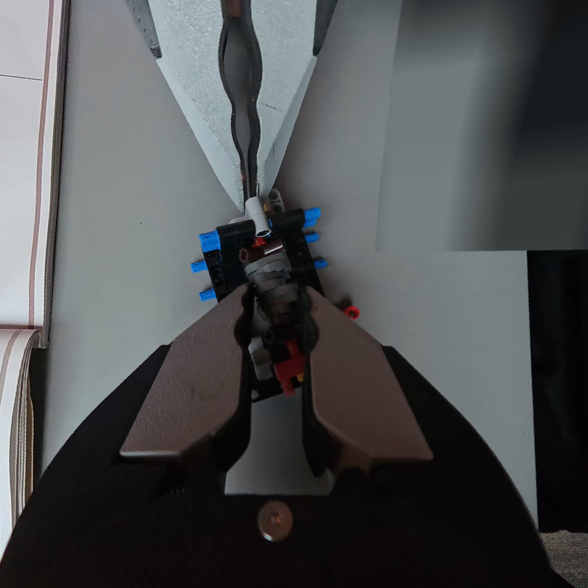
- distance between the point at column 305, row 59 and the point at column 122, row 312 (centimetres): 13.9
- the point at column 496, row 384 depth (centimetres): 18.4
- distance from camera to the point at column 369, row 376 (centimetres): 8.3
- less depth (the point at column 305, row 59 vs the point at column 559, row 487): point at column 305, row 59
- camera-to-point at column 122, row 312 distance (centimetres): 14.7
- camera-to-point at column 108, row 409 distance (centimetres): 6.9
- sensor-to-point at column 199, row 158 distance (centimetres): 17.2
